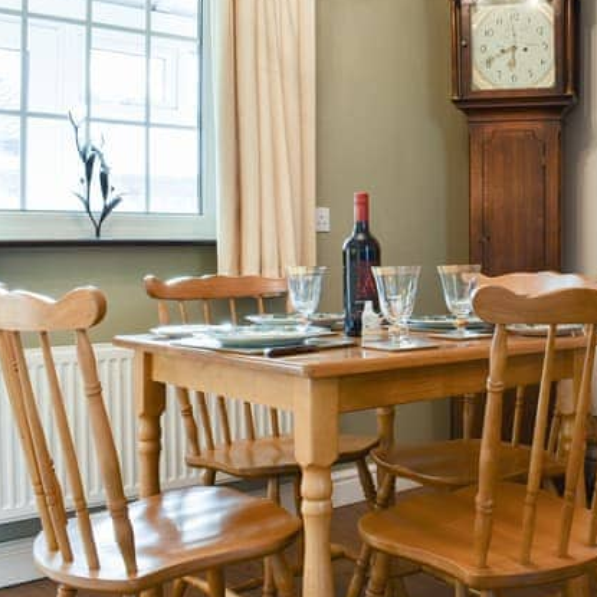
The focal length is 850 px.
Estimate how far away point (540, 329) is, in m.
1.871
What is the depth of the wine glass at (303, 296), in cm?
184.3
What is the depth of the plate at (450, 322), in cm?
192.3
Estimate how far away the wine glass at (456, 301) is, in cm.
180.8
